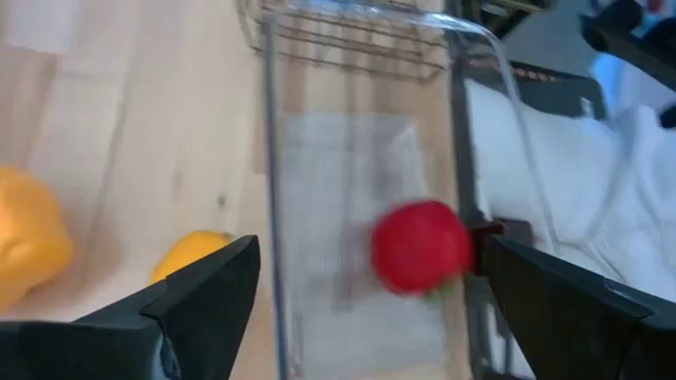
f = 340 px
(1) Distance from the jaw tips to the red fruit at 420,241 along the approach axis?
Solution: 11.0cm
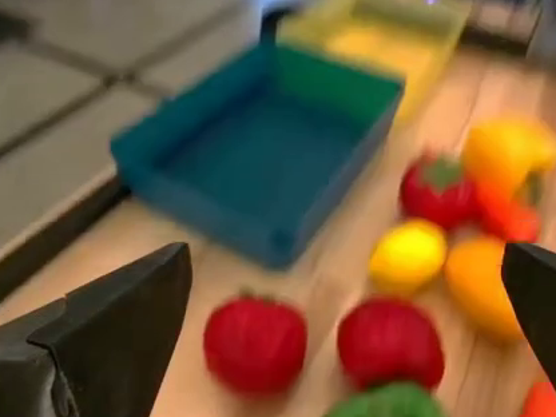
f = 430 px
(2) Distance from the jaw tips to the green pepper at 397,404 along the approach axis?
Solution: 7.2cm
